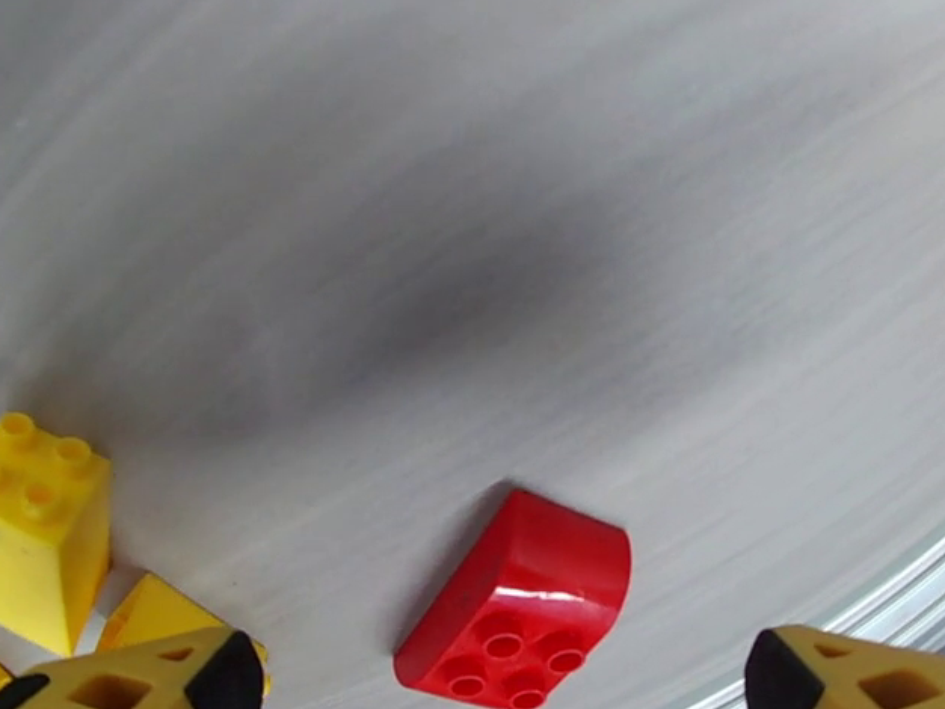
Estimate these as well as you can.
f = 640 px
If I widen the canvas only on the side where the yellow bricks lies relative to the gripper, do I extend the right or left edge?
Left.
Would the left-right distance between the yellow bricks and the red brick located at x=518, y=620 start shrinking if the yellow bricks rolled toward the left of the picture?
No.
